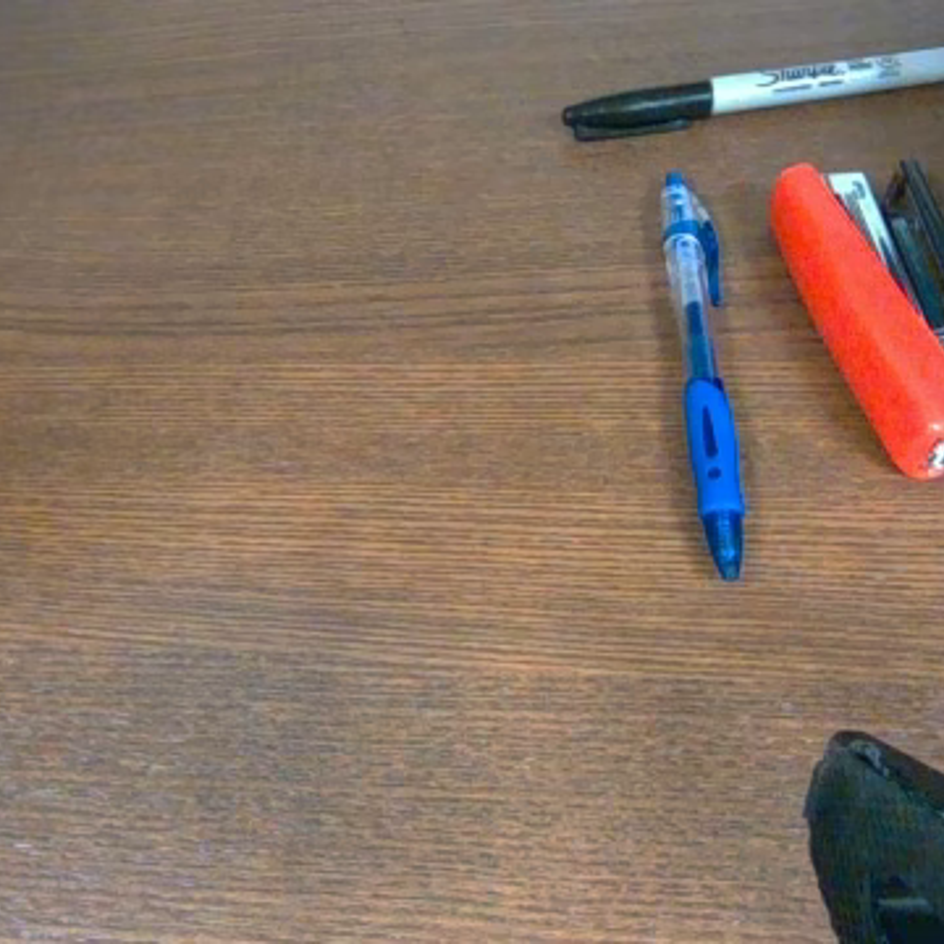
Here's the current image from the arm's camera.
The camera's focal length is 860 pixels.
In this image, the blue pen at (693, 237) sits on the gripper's right.
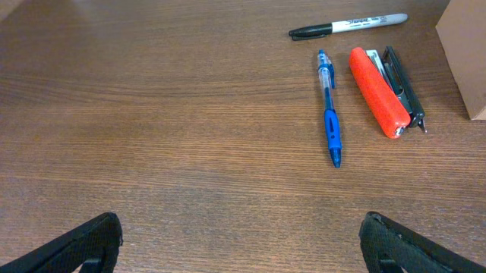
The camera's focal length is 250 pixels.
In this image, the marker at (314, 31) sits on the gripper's right.
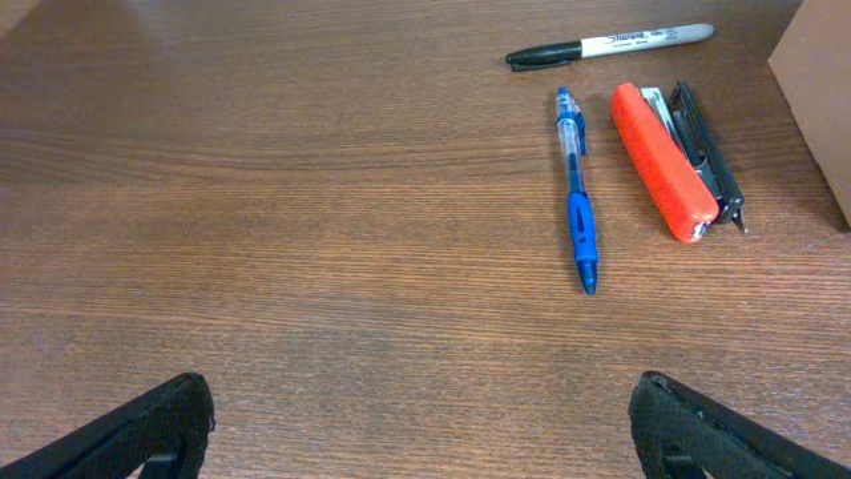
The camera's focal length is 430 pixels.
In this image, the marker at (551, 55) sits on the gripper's right.
